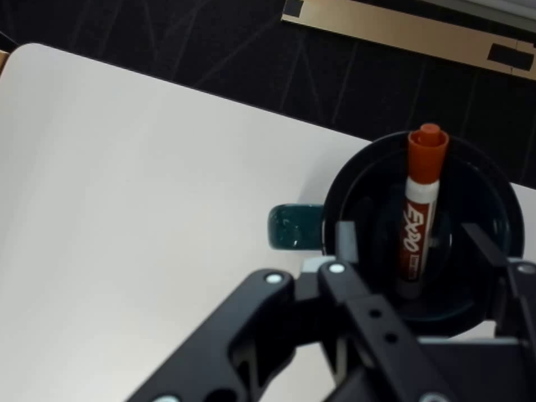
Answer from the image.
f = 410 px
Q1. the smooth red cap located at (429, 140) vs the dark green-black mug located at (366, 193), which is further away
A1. The dark green-black mug.

